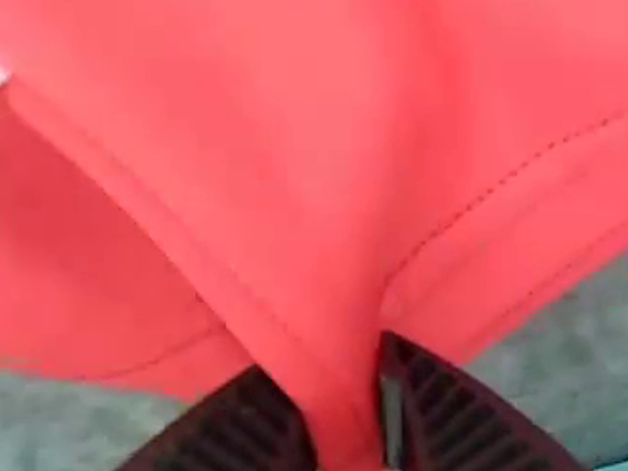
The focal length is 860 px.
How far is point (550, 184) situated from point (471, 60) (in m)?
0.024

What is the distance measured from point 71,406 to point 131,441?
1.4cm

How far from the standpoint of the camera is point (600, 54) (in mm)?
134

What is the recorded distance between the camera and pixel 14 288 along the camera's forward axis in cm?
15.9

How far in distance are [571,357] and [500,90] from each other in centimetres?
6.4

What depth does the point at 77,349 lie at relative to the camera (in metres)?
0.164

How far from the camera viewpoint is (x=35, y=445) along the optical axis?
0.190 meters

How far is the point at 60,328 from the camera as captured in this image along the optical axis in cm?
16.2

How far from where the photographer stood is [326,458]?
0.127m

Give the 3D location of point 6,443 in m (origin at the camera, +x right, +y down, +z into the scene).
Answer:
(-0.063, 0.043, 0.190)

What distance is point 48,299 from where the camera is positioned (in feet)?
0.523

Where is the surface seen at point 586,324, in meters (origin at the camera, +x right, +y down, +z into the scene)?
(0.055, 0.018, 0.170)

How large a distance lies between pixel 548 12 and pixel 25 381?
0.408ft

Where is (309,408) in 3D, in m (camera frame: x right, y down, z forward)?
(-0.001, 0.024, 0.123)

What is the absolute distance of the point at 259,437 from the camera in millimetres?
110

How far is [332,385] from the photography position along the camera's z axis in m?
0.124
